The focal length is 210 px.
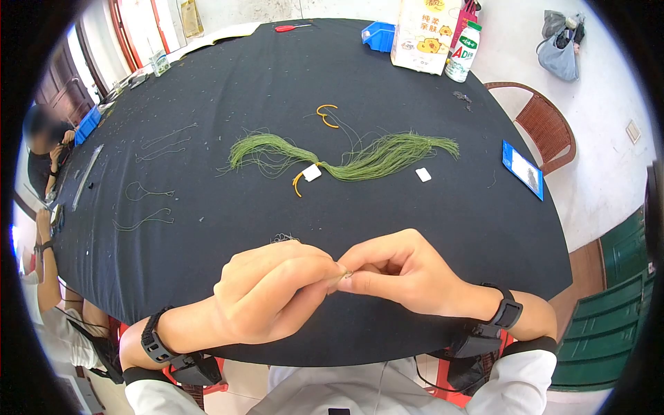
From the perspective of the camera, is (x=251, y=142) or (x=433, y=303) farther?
(x=251, y=142)

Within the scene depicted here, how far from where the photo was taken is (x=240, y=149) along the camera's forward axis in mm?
282

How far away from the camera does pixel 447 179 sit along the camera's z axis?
0.29m

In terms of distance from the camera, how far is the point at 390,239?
156 millimetres

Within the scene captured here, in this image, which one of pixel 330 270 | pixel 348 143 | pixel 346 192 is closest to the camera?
pixel 330 270

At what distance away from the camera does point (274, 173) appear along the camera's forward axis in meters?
0.27

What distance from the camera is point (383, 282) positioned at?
143 mm

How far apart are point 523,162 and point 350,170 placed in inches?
15.58

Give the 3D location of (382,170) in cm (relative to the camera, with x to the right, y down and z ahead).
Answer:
(6.1, -6.0, 28.2)

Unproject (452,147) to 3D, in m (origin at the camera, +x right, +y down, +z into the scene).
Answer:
(0.194, -0.114, 0.313)

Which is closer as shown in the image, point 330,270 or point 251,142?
point 330,270

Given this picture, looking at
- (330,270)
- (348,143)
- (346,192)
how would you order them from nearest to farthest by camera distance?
(330,270) → (346,192) → (348,143)

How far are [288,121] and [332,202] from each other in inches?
6.47

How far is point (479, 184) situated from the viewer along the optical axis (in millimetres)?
289

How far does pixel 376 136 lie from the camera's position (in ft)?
1.02

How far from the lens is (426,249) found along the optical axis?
6.02 inches

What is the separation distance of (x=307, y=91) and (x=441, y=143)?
263 millimetres

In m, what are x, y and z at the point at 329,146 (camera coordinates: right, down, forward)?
(-0.012, -0.096, 0.293)

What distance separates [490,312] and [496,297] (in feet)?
0.05

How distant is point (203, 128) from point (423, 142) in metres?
0.38

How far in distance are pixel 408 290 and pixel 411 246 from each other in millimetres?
33

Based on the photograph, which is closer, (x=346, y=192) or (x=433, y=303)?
(x=433, y=303)

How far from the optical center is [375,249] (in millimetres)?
153
